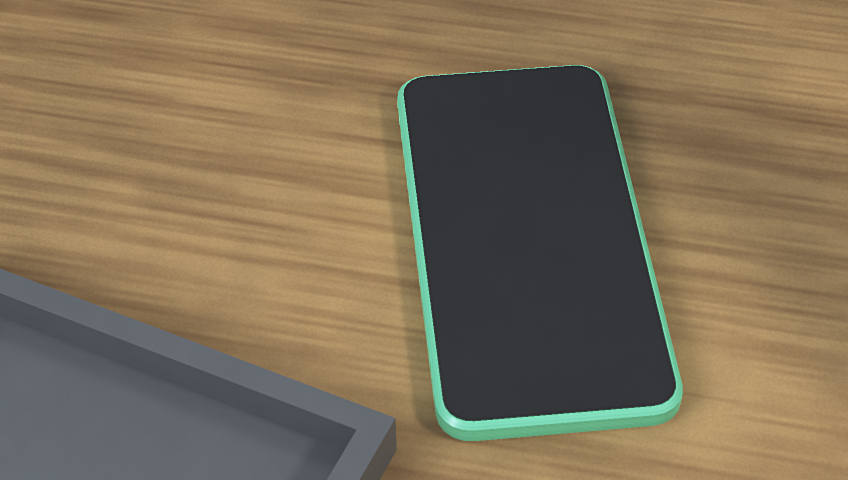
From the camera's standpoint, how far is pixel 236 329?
1.564 feet

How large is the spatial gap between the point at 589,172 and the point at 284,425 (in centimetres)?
12.8

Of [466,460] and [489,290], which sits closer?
[466,460]

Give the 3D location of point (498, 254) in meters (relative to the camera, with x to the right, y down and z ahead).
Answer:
(0.022, 0.004, 0.484)

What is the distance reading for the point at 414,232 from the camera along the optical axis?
492mm

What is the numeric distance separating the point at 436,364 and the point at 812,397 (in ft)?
0.347

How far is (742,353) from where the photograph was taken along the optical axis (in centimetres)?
46.9

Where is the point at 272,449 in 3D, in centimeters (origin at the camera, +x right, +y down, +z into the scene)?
(-4.1, 5.7, 44.5)

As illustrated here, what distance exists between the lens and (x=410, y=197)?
0.502 metres

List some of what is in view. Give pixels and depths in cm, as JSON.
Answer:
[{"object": "phone", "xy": [532, 257], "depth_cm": 48.3}]

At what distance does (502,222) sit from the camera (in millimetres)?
492

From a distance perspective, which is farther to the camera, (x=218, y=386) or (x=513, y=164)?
(x=513, y=164)

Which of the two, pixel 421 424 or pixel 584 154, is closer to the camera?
pixel 421 424

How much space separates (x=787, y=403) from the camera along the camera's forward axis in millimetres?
457

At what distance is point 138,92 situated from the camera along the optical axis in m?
0.544

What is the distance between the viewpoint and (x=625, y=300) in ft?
1.548

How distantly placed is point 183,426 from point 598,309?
12.2cm
